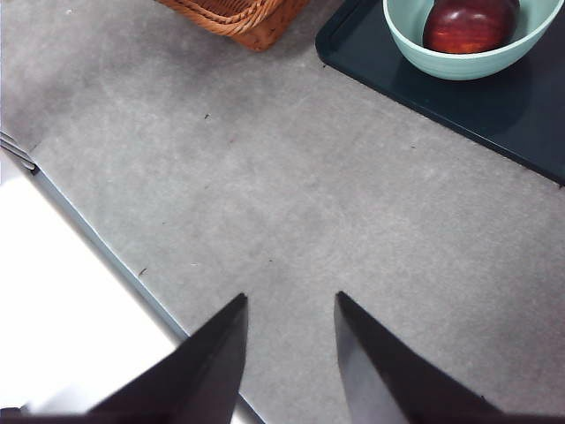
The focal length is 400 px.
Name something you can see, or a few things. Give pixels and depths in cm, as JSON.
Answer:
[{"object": "plum", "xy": [470, 25], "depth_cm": 27.9}]

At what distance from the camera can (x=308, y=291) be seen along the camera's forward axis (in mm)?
297

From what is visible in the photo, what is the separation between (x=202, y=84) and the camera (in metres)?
0.405

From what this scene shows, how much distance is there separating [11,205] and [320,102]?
1.119 ft

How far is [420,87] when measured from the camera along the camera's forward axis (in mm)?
328

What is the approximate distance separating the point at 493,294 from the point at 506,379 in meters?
0.051

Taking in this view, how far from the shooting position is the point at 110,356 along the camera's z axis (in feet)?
1.063

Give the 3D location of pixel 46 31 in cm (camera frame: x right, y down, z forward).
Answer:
(-31.7, -23.5, 52.0)

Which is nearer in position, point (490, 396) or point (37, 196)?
point (490, 396)

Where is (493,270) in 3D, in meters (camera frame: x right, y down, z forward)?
(0.136, 0.040, 0.267)

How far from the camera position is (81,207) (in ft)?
1.288

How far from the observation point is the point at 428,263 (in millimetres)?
280

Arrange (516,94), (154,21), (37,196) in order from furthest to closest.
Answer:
(154,21) → (37,196) → (516,94)

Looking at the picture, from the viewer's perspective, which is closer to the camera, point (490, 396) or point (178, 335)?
point (490, 396)

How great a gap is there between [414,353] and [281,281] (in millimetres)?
224

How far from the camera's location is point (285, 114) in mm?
361

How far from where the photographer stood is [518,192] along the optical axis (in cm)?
28.0

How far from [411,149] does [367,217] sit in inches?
2.58
